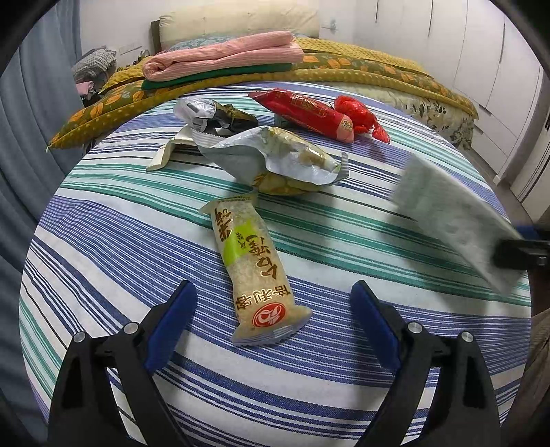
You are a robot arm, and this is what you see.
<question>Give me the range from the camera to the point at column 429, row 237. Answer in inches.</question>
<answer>Roughly 5.6 in.</answer>
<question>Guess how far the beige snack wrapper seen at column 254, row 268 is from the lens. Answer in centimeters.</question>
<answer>Roughly 10.3 cm from the viewpoint.</answer>
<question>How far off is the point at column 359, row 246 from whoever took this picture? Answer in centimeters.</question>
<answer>It's about 13.6 cm away.</answer>
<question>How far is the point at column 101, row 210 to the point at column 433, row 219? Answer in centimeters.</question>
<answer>It comes to 28.3 cm.</answer>
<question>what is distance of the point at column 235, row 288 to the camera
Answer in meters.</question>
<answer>Depth: 0.099 m.</answer>
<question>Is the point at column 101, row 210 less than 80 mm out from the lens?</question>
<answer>Nope</answer>
